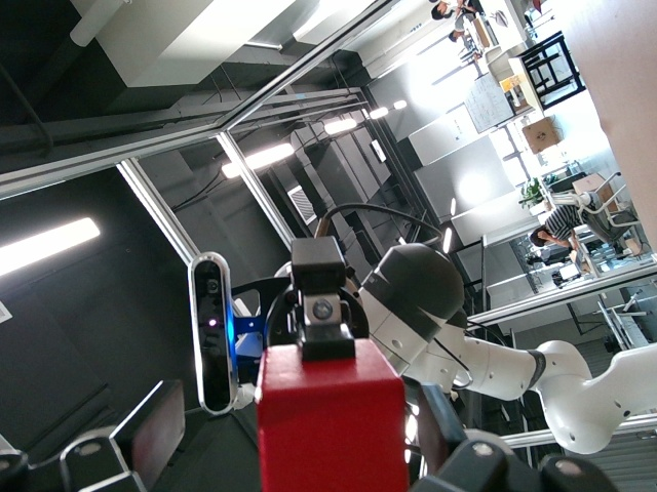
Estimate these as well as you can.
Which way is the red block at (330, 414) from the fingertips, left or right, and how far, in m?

right 0.010 meters

